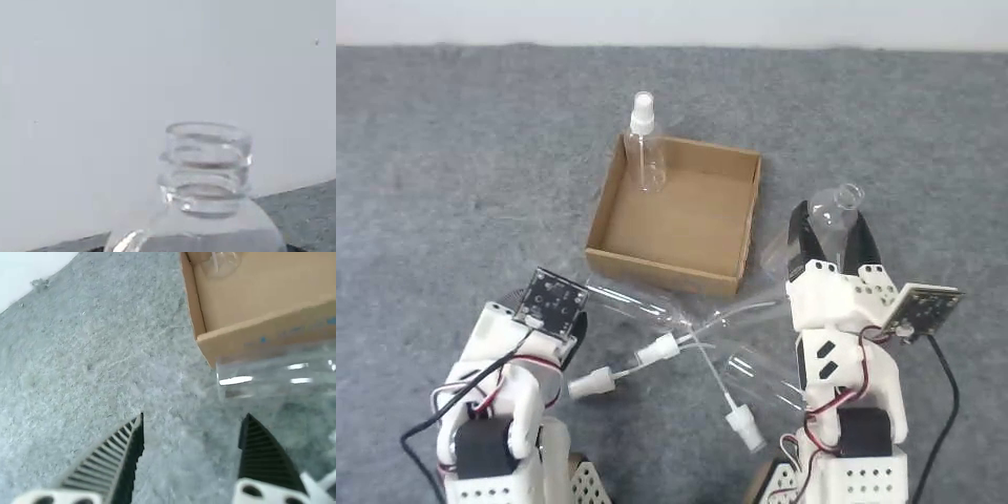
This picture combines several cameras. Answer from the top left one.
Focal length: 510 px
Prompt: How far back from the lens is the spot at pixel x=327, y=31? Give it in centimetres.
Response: The spot at pixel x=327, y=31 sits about 42.1 cm away.

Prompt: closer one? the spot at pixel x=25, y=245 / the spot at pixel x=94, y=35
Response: Closer: the spot at pixel x=94, y=35

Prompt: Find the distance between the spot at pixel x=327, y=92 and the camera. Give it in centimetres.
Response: Roughly 44.2 cm from the viewpoint.

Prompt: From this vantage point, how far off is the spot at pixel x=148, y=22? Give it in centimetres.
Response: Looks like 42.6 cm.

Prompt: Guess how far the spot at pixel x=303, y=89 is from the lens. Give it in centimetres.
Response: 44.3 cm, roughly.

